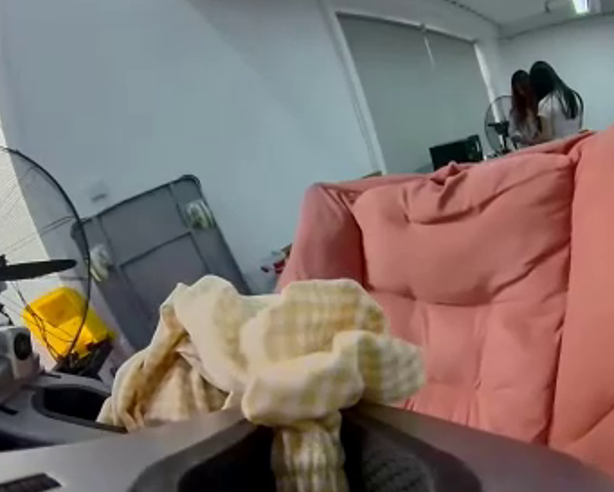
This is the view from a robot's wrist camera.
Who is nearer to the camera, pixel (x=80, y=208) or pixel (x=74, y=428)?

Closer: pixel (x=74, y=428)

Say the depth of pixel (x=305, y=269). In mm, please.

Roughly 544 mm from the viewpoint.

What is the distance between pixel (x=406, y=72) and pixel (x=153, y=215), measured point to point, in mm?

~2903 mm

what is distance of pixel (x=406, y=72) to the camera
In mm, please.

About 2660 mm.

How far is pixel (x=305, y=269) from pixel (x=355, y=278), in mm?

Approximately 102 mm.

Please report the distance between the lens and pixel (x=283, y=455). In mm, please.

Approximately 79 mm.

